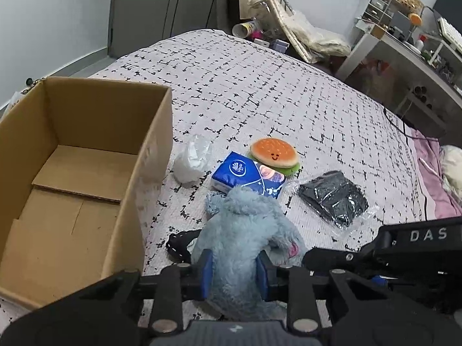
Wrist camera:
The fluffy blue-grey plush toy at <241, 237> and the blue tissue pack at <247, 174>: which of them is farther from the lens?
blue tissue pack
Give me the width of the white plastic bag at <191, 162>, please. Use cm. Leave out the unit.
3.1
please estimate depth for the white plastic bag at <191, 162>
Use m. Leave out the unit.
0.234
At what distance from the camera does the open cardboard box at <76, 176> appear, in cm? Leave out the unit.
21.8
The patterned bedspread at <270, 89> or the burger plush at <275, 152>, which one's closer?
burger plush
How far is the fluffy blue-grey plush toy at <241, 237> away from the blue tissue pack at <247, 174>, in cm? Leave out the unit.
11.9
